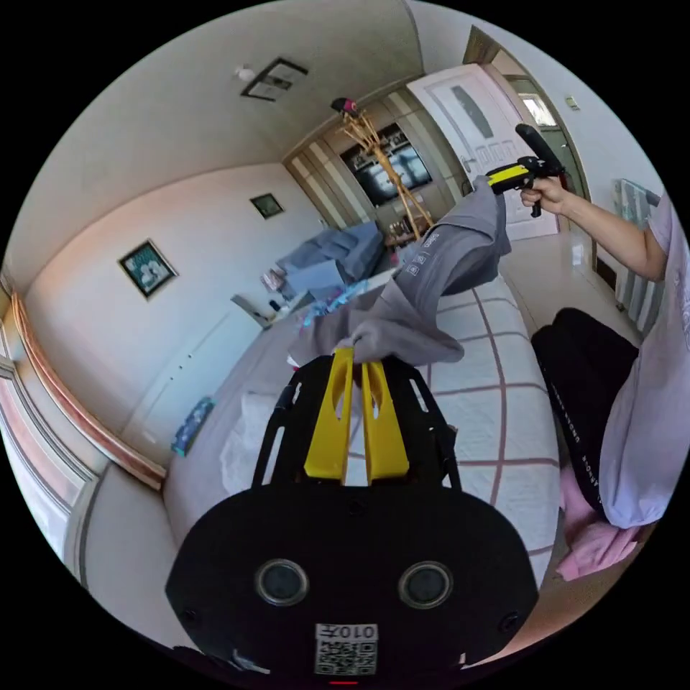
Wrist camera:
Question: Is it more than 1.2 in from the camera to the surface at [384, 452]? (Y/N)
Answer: Y

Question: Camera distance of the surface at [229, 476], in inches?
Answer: 20.0 in

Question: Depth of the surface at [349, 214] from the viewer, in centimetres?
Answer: 412.5 cm

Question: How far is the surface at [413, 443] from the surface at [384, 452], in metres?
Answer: 0.012 m

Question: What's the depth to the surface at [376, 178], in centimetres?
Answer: 337.2 cm

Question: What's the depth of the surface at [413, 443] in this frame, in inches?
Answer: 2.7 in

